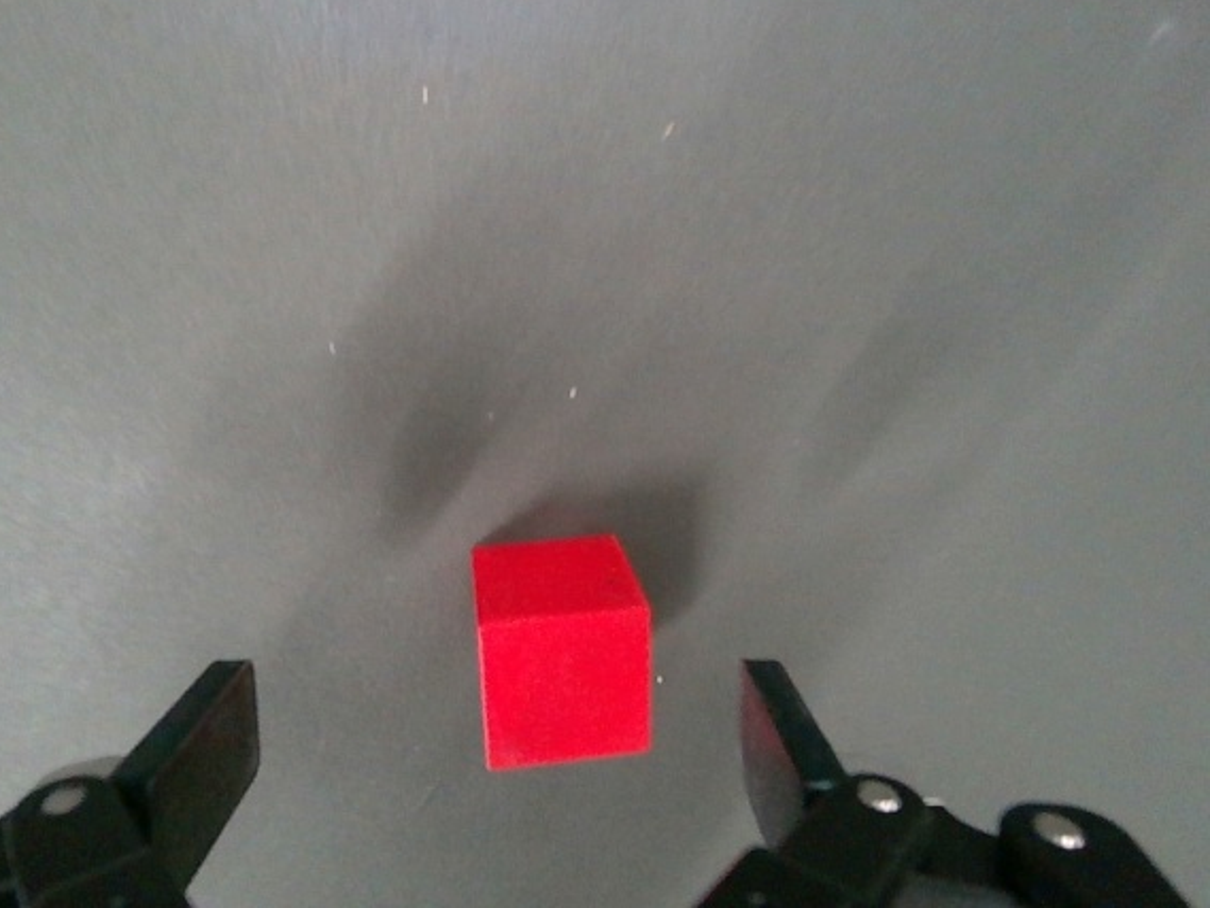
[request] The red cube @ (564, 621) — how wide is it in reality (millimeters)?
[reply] Around 34 millimeters, I'd say.
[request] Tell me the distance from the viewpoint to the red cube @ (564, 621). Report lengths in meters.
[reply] It's roughly 0.163 meters from the lens.
